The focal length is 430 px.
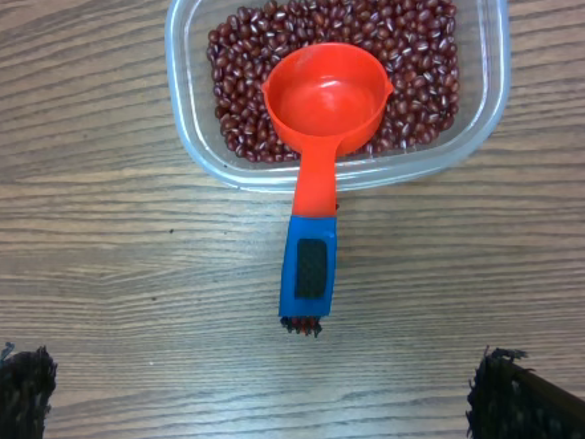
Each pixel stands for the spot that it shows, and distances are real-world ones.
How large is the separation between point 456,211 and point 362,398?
14.2 cm

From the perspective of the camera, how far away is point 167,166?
292 mm

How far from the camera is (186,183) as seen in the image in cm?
29.2

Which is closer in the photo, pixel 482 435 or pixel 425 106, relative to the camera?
pixel 482 435

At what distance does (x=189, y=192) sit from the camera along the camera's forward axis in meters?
0.292

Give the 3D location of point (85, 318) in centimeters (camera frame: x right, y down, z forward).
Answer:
(-15.4, 7.4, 31.0)

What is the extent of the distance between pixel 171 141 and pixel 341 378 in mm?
201

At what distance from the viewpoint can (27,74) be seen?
292 mm

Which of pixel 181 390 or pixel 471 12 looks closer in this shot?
pixel 471 12

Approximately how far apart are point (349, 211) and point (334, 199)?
3.38 inches

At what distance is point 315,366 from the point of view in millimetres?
300

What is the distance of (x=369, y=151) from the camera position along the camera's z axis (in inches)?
9.32

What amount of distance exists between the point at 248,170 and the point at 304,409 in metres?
0.185

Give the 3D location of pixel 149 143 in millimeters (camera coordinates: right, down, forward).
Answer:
(-99, -52, 291)

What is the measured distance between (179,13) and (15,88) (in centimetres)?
16.8

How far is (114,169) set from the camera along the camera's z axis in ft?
0.968

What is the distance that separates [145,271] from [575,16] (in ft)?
1.036

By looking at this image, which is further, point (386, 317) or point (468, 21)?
point (386, 317)

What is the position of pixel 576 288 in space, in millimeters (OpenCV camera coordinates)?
(178, 43, 279)

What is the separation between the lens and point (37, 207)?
0.303 metres

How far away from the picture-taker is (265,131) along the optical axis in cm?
25.0

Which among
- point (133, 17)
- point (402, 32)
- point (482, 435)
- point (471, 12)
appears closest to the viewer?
point (482, 435)

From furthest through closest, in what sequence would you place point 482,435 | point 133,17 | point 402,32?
point 133,17
point 402,32
point 482,435
